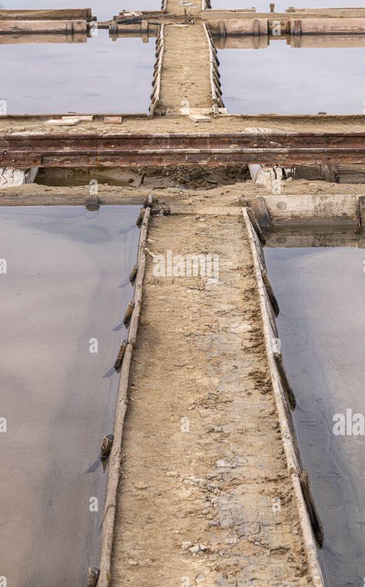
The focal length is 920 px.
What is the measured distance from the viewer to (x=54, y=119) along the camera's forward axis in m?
12.6

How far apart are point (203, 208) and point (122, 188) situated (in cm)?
126

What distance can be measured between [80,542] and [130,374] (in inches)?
56.4

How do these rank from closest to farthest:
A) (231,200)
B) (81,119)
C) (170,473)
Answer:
(170,473), (231,200), (81,119)

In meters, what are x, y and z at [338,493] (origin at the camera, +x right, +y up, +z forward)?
(1.04, -1.33, 6.10)

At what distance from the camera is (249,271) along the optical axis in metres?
8.50

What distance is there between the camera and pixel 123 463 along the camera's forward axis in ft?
18.8

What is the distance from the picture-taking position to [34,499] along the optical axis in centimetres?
604

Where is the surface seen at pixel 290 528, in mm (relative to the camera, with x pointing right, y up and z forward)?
(608, -1323, 5159)

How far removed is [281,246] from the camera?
9950 mm

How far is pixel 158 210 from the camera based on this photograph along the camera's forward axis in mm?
9878

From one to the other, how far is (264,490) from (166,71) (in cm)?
1090

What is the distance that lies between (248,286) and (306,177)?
3333 mm

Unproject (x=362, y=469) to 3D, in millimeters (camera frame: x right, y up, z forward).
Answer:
(1253, -1221, 6360)

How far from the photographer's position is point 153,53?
764 inches

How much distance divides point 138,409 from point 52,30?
1592 cm

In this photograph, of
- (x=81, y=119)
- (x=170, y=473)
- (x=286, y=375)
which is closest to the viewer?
(x=170, y=473)

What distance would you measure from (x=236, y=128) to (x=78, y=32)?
32.4 ft

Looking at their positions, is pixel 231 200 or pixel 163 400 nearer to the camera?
pixel 163 400

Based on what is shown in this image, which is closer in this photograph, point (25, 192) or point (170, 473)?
point (170, 473)

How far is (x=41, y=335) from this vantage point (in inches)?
319

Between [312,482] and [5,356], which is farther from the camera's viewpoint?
[5,356]

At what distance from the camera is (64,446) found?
6.61 metres
